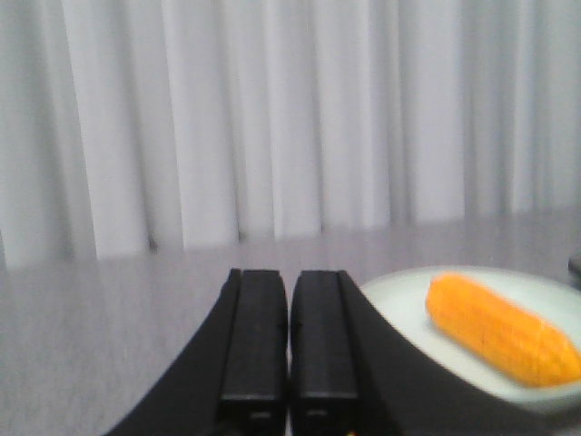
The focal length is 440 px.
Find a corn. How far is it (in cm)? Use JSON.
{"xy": [507, 335], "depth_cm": 31.2}
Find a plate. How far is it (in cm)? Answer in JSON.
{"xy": [398, 294], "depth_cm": 43.3}
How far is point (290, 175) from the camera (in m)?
0.723
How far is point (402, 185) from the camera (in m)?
0.765
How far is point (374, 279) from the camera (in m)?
0.520
